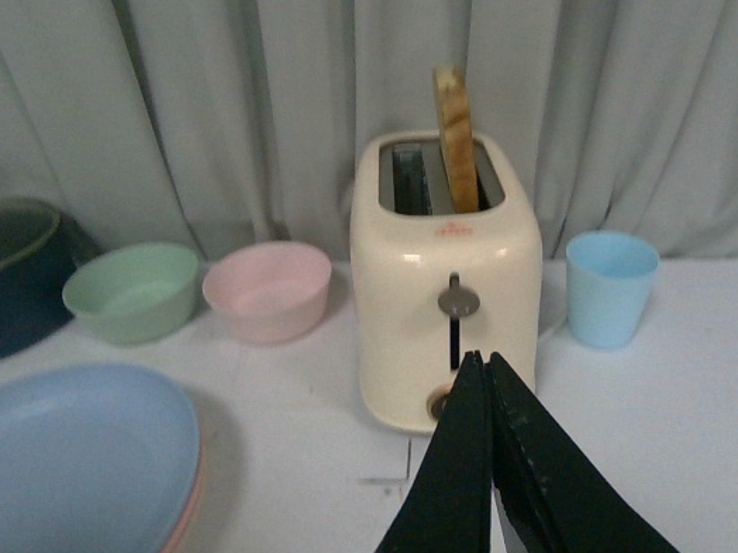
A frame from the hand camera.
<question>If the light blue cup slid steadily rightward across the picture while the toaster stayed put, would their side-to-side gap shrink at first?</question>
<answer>No.</answer>
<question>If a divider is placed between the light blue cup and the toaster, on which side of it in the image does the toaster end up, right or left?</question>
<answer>Left.</answer>
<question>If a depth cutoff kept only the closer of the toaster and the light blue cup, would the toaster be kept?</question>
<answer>Yes.</answer>
